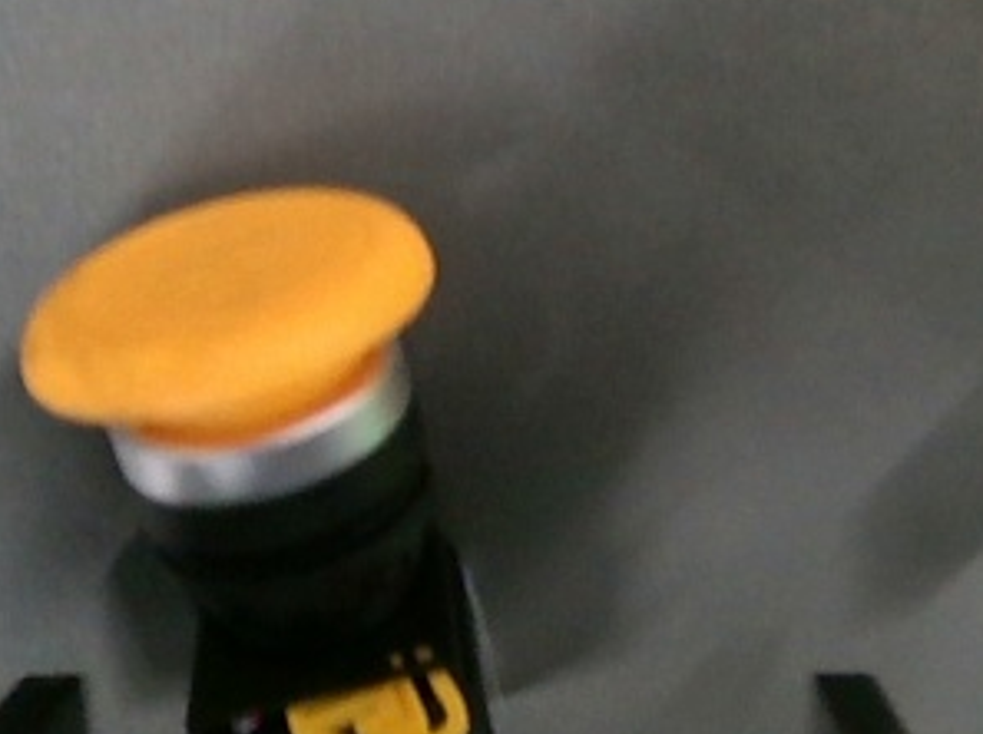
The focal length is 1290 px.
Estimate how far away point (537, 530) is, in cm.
16.0
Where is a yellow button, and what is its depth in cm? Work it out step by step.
Position in the image: (239, 315)
Edges: (31, 386), (429, 254)
Size in the image = sqrt((429 - 31)^2 + (386 - 254)^2) = 419 px
Actual size: about 4.0 cm
Distance from the camera = focal length * actual size / size in the image = 1290 * 4.0 / 419 = 12.3 cm
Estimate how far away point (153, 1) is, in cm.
12.9
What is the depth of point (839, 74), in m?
0.142
